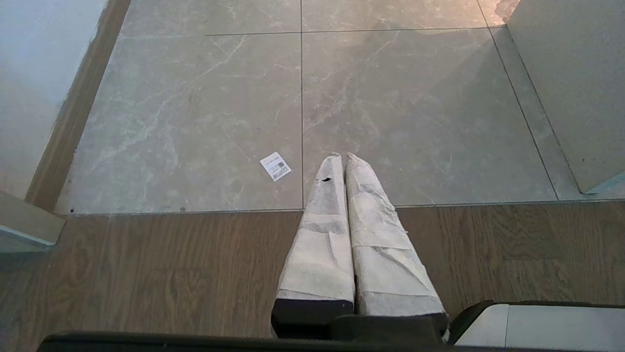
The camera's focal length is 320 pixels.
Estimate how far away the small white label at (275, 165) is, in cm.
84.9
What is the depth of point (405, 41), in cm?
100.0
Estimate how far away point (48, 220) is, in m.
0.699
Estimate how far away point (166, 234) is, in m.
0.720
